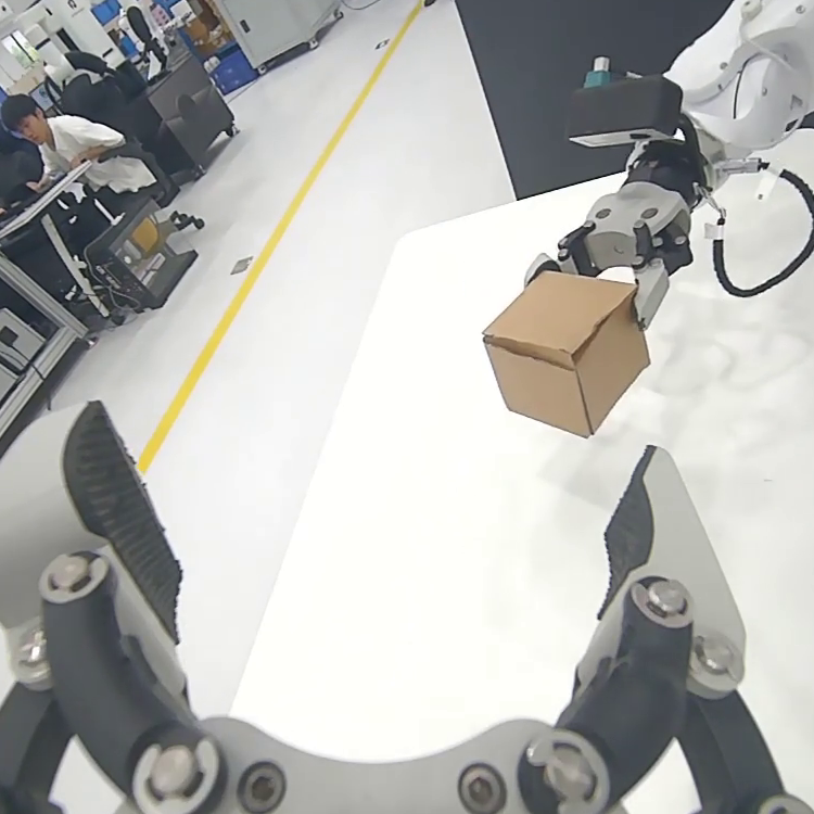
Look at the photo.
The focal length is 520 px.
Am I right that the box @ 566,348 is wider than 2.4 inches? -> yes
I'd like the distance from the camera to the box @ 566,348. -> approx. 13.4 inches
